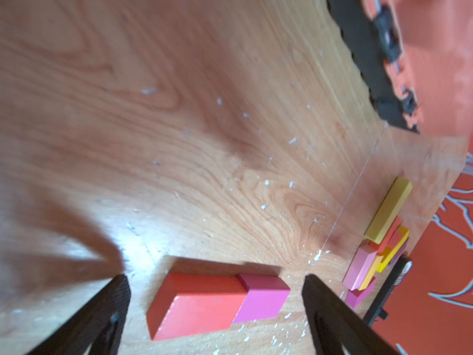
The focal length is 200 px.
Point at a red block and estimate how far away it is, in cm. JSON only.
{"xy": [197, 303], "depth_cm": 11.6}
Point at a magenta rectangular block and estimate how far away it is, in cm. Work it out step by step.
Pixel: (364, 256)
Opposite edges: (348, 288), (370, 245)
Span in the image = √((370 - 348)² + (288 - 245)²) = 48 px
Physical span ≈ 6.7 cm
Distance = focal length · physical span / span in the image = 200 · 6.7 / 48 = 27.9 cm
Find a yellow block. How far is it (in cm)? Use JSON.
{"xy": [401, 188], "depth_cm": 26.5}
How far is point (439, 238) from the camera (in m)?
0.568
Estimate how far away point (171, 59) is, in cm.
7.9
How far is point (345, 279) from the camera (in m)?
0.295
